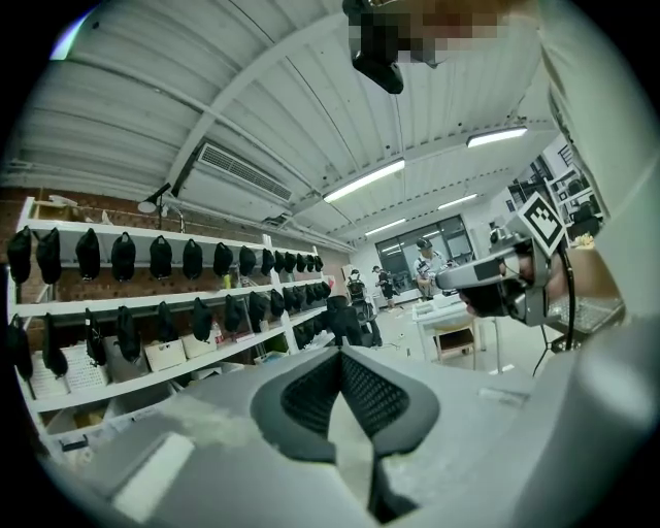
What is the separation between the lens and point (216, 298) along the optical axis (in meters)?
0.963

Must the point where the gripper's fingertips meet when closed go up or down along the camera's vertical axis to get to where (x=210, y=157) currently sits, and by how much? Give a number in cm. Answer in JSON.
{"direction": "up", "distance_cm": 103.0}

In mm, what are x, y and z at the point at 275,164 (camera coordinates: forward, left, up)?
(1607, 702, 1255)

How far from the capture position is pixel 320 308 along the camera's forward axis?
2.045 metres

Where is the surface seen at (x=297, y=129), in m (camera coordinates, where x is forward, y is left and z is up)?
(1.238, 0.369, 1.403)

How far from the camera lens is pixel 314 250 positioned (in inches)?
92.34

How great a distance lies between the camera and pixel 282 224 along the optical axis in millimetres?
2408

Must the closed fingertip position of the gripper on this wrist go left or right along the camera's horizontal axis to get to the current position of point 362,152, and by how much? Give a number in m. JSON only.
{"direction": "right", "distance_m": 0.367}

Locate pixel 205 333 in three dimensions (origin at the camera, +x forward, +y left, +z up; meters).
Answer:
(0.760, 0.794, -0.404)

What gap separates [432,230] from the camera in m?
4.364

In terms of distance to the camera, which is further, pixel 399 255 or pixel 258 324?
pixel 399 255

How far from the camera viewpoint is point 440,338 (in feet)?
4.295

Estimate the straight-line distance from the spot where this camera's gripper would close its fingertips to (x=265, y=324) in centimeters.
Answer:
146.8

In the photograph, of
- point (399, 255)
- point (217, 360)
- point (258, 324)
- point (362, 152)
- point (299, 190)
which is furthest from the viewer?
point (399, 255)

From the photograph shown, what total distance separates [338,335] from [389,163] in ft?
7.349

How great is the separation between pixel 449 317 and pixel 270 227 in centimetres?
259.1

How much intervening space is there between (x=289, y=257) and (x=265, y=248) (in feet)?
1.048

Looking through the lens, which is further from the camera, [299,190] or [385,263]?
[385,263]

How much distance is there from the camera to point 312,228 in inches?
144.70

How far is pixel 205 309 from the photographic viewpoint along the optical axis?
0.787m

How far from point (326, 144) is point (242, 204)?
1231mm

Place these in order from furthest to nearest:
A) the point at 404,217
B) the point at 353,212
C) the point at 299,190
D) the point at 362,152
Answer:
the point at 404,217, the point at 353,212, the point at 299,190, the point at 362,152

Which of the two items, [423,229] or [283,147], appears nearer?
[283,147]

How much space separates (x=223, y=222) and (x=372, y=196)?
2.667 metres

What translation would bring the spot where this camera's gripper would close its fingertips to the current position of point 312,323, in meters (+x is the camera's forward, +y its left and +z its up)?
(1.640, 0.255, -0.590)

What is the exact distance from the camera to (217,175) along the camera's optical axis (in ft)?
3.899

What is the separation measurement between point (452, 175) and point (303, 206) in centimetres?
318.8
